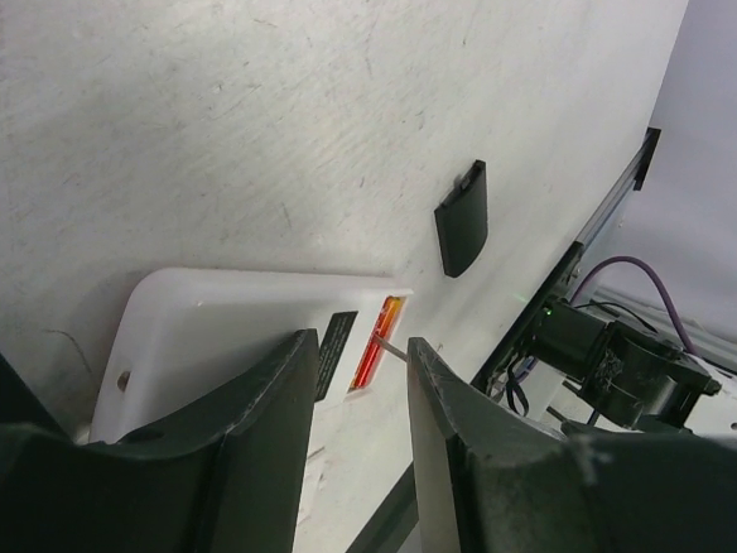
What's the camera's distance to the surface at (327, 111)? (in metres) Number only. 0.150
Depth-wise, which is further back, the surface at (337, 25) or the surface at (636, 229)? surface at (636, 229)
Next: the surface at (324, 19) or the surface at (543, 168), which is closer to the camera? surface at (324, 19)
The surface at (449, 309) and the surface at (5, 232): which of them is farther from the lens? surface at (449, 309)
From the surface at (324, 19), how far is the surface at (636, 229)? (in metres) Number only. 0.698
